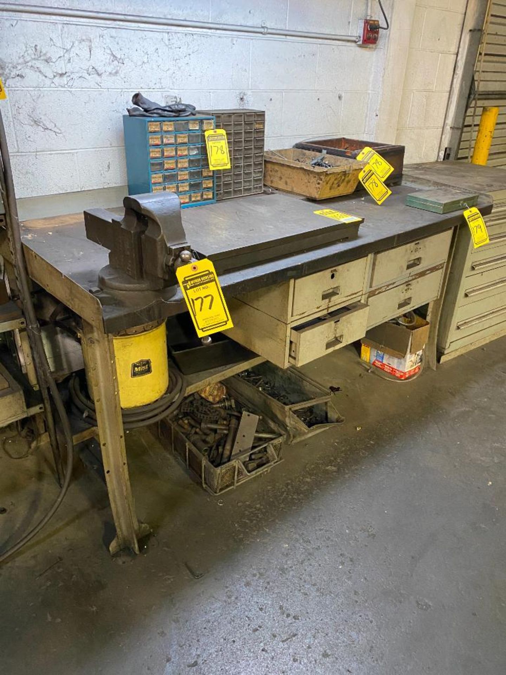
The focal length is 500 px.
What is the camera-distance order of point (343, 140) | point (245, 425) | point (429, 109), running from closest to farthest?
point (245, 425), point (343, 140), point (429, 109)

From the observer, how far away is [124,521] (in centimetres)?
154

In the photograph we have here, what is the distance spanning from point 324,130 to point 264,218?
1236 mm

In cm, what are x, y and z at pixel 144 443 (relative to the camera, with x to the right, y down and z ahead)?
(-45, 44, 207)

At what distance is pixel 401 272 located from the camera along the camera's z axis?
77.6 inches

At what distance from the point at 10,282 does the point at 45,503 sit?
0.78 meters

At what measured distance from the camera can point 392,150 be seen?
2.31 meters

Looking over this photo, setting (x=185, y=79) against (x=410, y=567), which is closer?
(x=410, y=567)

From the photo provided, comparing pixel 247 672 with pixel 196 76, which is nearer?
pixel 247 672

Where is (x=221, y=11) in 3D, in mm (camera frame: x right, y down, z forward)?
(-127, -1314, 2016)

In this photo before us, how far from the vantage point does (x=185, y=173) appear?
181 centimetres

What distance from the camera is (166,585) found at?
1.50 metres

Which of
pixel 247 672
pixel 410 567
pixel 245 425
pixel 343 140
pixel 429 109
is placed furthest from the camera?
pixel 429 109

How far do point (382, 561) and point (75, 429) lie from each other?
107 centimetres

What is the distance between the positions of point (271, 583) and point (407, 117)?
265cm

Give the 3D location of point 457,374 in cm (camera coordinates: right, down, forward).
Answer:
(108, 19, 263)

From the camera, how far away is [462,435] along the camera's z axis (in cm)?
219

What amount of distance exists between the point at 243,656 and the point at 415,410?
4.52ft

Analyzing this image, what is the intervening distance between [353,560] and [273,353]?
719mm

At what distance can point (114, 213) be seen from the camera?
158 centimetres

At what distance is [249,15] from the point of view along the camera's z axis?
2.10 meters

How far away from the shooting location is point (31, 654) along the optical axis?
1.31m

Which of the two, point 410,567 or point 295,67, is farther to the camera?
point 295,67
